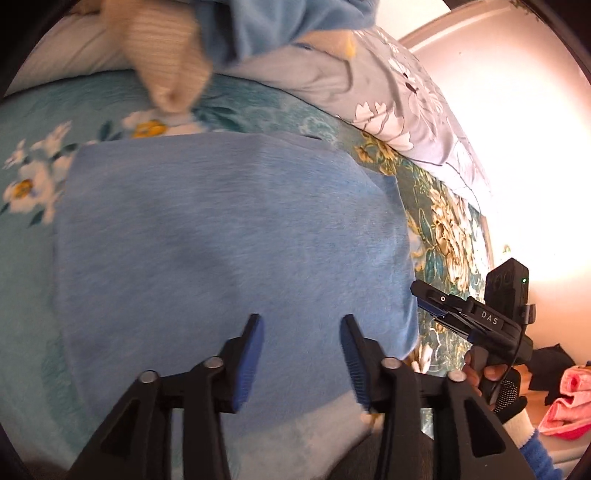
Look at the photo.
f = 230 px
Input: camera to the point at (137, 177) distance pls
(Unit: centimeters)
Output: 11 centimeters.
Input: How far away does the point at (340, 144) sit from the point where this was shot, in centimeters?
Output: 24 centimeters.
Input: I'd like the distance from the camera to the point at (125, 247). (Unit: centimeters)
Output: 10 centimeters.
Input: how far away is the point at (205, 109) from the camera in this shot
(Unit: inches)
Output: 6 inches.
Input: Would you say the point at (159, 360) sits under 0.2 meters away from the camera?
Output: Yes.
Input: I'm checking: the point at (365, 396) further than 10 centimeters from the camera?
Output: No.
